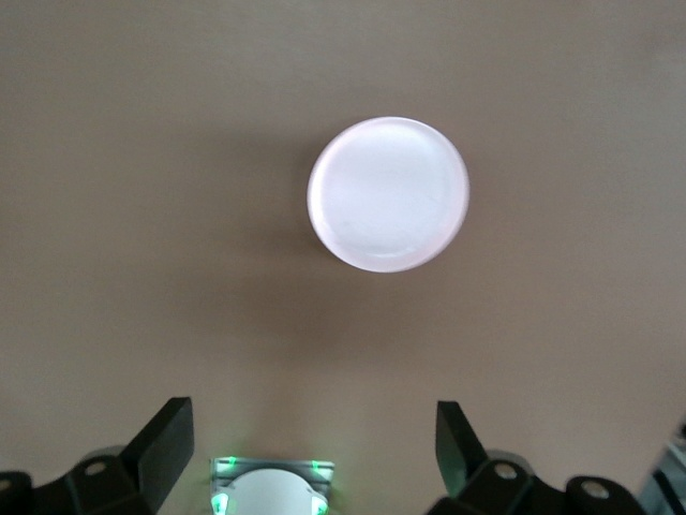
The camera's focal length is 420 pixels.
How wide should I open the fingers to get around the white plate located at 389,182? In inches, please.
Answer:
I'd put it at 7.4 in.
